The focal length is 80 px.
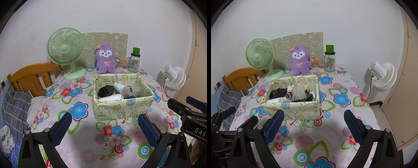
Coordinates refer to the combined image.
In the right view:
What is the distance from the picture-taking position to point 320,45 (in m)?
0.55

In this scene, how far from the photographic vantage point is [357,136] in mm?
68

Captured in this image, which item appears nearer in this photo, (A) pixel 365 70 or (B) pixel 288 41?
(B) pixel 288 41

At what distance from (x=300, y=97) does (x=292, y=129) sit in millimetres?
119

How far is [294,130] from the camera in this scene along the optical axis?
0.24m

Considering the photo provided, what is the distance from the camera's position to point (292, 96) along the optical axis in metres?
0.24

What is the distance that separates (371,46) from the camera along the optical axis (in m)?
0.52

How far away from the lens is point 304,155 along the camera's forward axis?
17.2cm

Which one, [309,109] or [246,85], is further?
[246,85]

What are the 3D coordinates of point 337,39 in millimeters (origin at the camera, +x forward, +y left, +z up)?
(520, -180, 384)

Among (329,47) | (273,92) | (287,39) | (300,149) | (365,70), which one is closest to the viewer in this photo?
(300,149)

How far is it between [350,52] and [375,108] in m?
1.08

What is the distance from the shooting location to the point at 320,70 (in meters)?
0.58

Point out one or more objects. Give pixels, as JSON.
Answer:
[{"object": "white fan", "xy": [383, 76]}]

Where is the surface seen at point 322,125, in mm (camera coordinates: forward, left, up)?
(252, -30, -128)

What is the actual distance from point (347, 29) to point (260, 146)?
73.3 centimetres

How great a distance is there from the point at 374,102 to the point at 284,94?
1367mm

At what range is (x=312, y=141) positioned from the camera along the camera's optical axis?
210 mm
